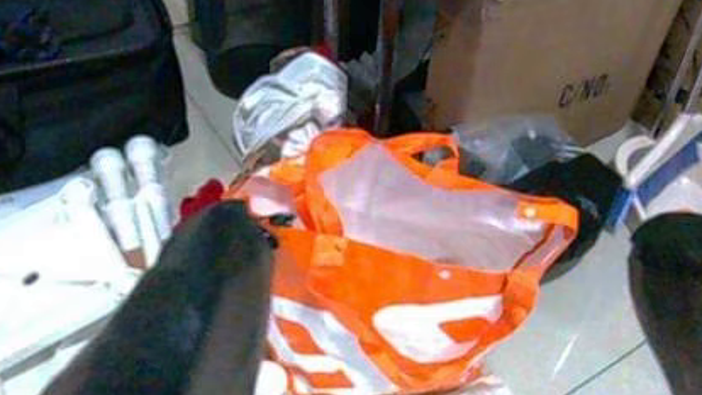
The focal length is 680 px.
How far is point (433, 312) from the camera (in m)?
0.727
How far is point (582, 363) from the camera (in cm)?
95.2
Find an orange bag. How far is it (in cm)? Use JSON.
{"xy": [411, 261], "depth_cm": 69.6}
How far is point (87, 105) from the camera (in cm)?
108.4
